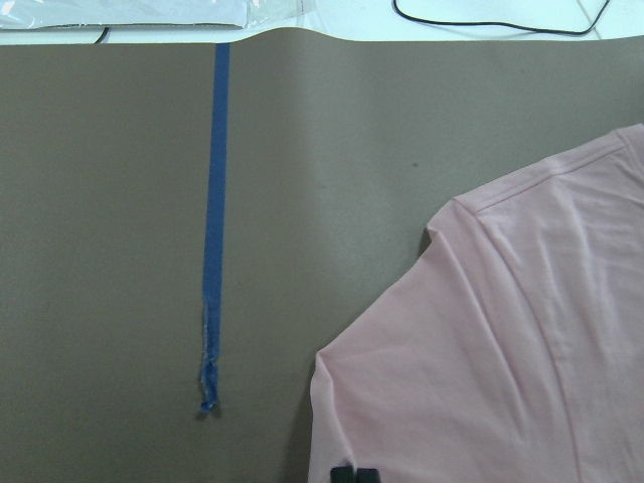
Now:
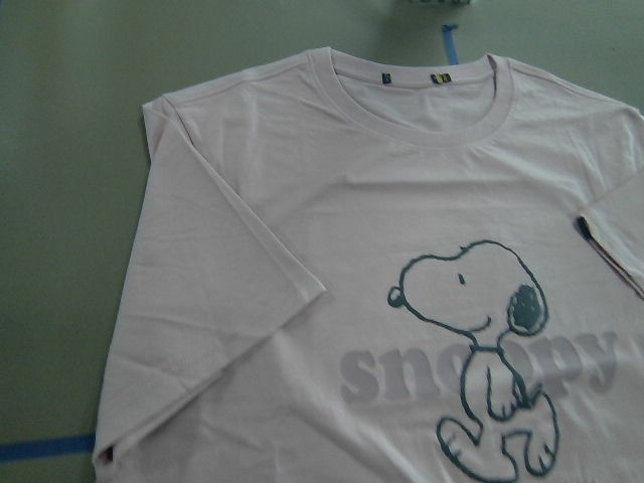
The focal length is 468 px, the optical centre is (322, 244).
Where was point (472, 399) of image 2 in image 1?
out of view
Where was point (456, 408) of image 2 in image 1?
out of view
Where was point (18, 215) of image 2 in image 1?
[301, 386]
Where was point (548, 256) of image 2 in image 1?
out of view
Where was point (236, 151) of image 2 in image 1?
[571, 278]
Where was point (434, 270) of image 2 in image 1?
out of view
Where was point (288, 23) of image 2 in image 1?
[578, 95]
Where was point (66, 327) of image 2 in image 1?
out of view
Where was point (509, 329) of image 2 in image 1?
out of view
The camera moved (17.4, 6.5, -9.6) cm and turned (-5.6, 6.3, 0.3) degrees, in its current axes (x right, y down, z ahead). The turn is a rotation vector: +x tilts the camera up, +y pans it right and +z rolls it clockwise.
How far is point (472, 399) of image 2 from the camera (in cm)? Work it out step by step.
Match in image 1: out of view, so can't triangulate
Estimated depth ~ 31.7 cm
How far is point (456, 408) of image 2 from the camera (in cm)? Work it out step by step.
Match in image 1: out of view, so can't triangulate
Estimated depth ~ 31.3 cm
